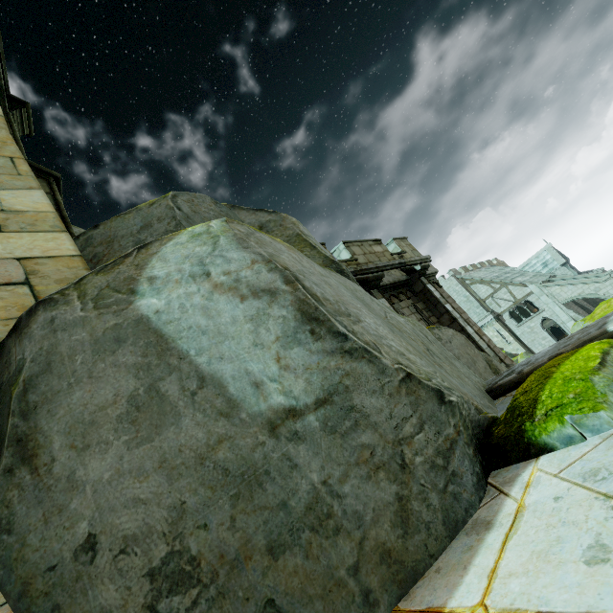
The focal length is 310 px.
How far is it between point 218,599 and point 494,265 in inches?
2198

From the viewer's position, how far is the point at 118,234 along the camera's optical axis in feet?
11.8

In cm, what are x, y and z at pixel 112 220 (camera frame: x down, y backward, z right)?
(-104, -371, -235)

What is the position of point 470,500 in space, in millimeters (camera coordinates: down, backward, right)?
(1107, -1750, 938)

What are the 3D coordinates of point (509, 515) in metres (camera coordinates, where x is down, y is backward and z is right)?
(1.03, -1.51, 1.00)

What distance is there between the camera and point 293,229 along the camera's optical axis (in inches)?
200

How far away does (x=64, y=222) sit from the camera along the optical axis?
16.0 ft

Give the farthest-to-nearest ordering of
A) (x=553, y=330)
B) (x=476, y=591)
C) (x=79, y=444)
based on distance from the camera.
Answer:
1. (x=553, y=330)
2. (x=79, y=444)
3. (x=476, y=591)

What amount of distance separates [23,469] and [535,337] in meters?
42.6

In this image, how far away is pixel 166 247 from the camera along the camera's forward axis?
2.19m

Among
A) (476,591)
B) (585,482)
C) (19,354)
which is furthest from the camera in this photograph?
(19,354)

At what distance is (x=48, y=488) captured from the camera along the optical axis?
1492mm

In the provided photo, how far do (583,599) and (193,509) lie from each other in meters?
1.48

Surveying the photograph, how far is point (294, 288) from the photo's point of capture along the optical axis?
1.97 m

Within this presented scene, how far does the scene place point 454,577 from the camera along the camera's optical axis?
1.36m

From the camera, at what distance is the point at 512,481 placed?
1.78 m

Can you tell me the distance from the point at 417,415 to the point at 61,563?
1.91 m

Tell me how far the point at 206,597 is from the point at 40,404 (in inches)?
49.8

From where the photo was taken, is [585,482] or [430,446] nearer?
[585,482]

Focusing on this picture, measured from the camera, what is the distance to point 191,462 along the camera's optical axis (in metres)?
1.53

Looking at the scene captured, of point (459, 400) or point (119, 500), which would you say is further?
point (459, 400)

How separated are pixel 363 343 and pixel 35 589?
1.94 metres
